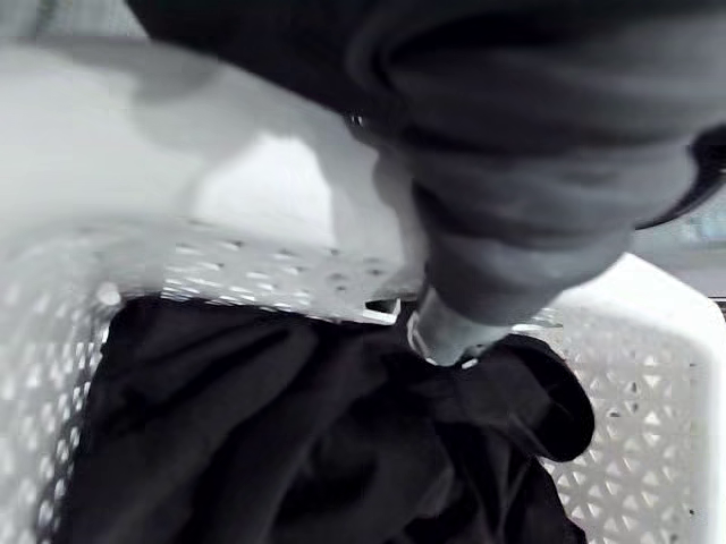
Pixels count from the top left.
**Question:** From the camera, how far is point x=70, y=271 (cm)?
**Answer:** 9.5

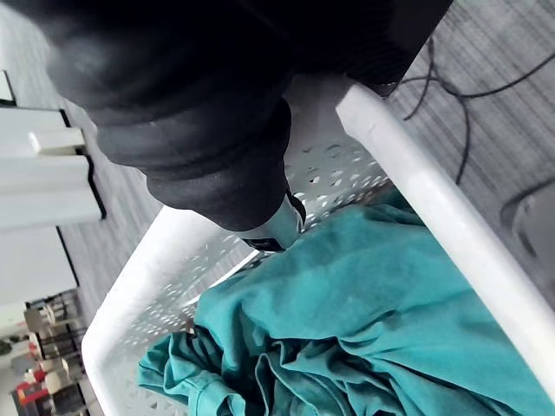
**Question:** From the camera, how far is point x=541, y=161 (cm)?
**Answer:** 51.8

